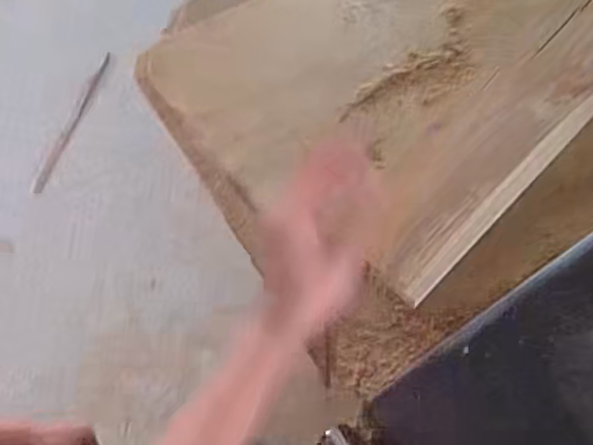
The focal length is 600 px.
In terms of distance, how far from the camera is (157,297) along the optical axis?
66.18 inches

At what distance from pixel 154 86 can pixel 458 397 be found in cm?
53.9

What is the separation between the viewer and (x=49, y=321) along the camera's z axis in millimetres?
1686

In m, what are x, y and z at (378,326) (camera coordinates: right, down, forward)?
(0.088, 0.110, 0.627)

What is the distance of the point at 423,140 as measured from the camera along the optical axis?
712mm

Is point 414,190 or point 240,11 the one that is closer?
point 414,190

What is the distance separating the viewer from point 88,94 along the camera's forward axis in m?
1.889

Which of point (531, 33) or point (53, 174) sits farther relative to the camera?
point (53, 174)

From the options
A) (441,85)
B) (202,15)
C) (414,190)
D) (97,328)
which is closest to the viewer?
(414,190)

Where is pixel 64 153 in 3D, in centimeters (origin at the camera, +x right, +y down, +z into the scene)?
(-64.7, -19.5, 178.8)

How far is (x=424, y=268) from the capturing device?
62.6cm

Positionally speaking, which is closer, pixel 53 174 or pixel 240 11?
pixel 240 11

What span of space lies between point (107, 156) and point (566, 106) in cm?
136.4

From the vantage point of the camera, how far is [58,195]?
1.771 m

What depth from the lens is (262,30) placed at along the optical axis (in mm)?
830

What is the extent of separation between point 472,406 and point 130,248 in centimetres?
130.4

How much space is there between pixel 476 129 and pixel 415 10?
0.228 m

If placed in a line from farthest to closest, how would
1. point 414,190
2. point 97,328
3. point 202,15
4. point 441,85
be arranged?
point 97,328 → point 202,15 → point 441,85 → point 414,190

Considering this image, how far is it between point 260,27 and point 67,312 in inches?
45.01

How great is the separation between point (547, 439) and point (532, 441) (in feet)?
0.048

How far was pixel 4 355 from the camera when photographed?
1657mm

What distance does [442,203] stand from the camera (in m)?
0.659

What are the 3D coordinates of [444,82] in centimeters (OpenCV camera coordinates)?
(19.2, -18.1, 75.5)
